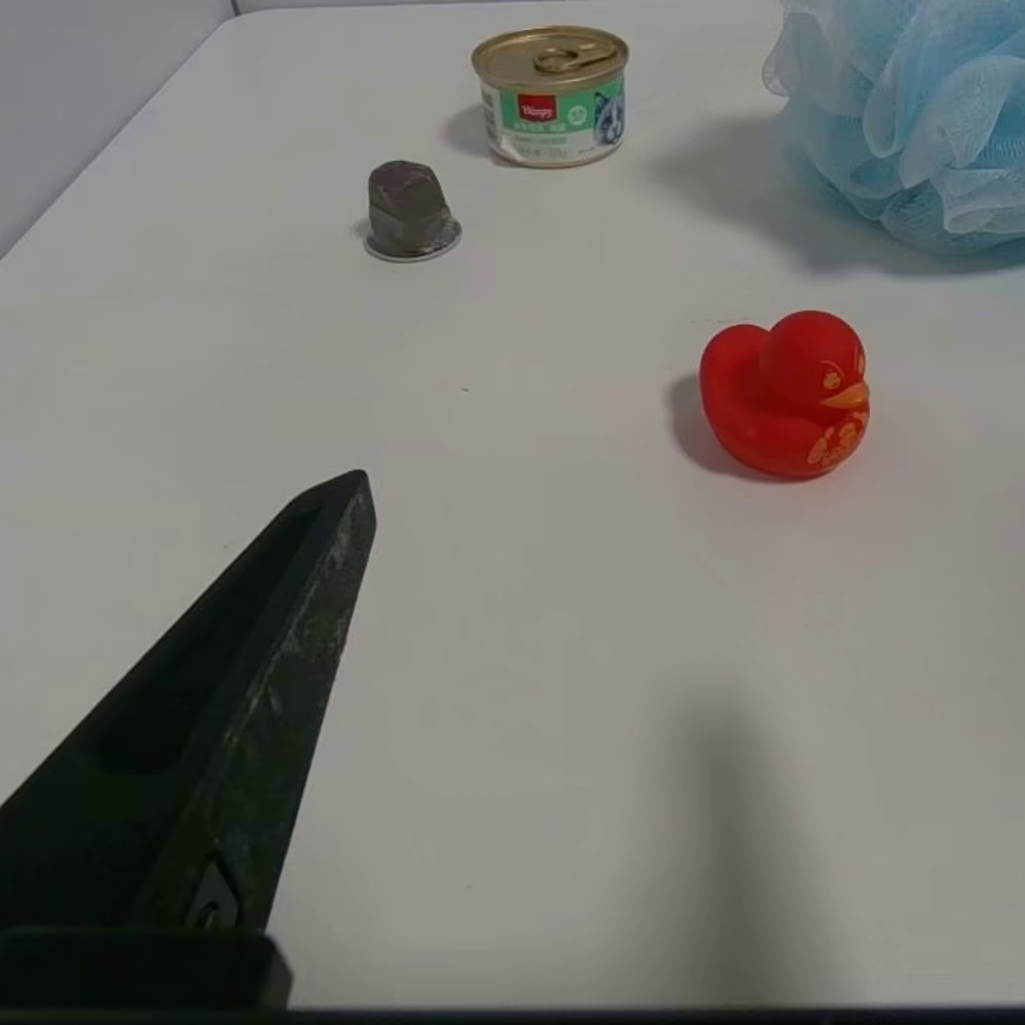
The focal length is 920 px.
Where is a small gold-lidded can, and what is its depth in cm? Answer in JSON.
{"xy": [548, 69], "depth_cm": 37.8}
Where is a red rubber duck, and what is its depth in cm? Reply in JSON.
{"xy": [782, 382], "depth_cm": 23.4}
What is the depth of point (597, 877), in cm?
18.0
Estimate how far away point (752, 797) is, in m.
0.190
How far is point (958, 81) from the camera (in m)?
0.267
